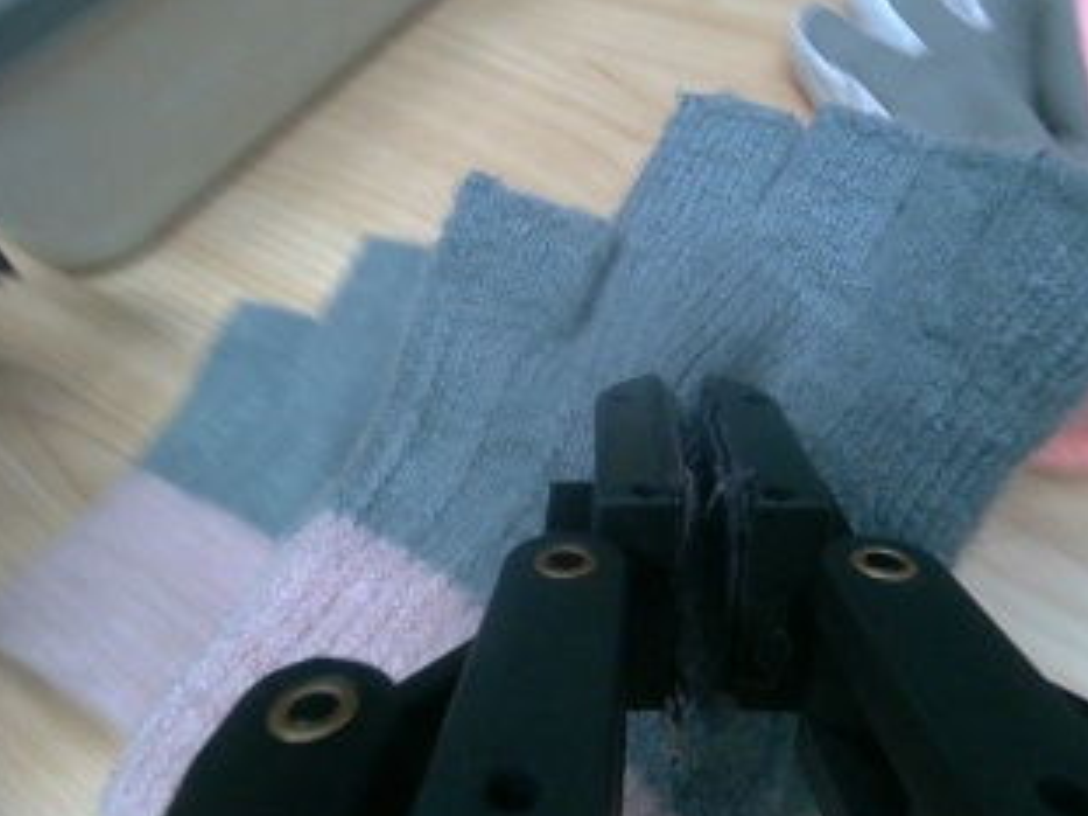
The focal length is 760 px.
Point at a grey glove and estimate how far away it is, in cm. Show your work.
Position in the image: (956, 61)
Edges: (799, 73), (1086, 73)
Apparent size = 1086 - 799 = 287 px
True size ≈ 8.8 cm
Distance = focal length × true size / apparent size = 760 × 8.8 / 287 = 23.3 cm
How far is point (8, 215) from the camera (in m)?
0.241
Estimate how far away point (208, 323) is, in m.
0.252
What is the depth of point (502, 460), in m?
0.156
